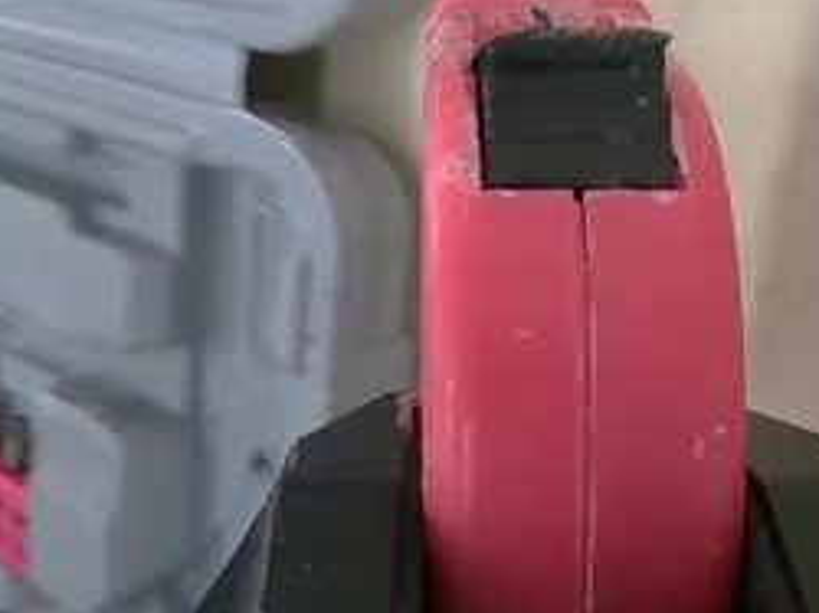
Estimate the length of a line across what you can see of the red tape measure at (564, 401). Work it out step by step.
Real size ≈ 1.8 cm
Edge pixels: (420, 401), (745, 401)
Size in the image = 745 - 420 = 325 px
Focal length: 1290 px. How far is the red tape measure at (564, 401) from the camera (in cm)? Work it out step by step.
Depth = focal length · real size / size in the image = 1290 · 1.8 / 325 = 7.1 cm
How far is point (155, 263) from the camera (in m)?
0.182
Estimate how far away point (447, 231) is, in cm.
7.3
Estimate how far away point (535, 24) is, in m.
0.084
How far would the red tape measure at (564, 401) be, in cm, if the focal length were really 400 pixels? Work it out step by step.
Depth = focal length · real size / size in the image = 400 · 1.8 / 325 = 2.2 cm
